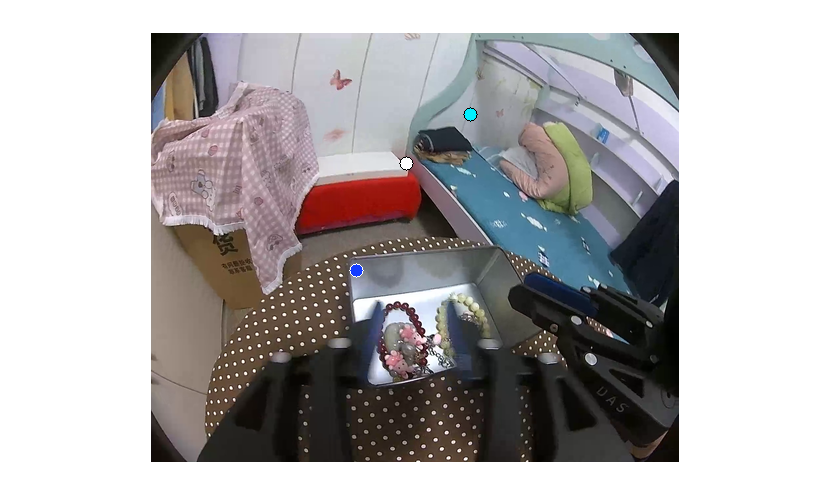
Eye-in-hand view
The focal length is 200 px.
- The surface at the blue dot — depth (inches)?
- 6.2 inches
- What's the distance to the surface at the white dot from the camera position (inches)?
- 53.7 inches
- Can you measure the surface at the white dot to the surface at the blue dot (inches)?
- 54.3 inches
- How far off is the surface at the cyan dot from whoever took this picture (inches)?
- 48.6 inches
